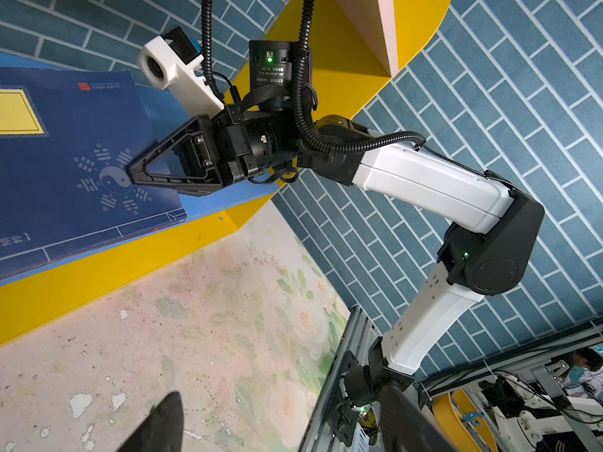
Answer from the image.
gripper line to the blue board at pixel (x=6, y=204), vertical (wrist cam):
1.2 inches up
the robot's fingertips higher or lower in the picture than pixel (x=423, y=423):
higher
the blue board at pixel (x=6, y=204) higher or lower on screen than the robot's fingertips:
higher
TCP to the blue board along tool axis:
4.1 inches
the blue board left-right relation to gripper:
left
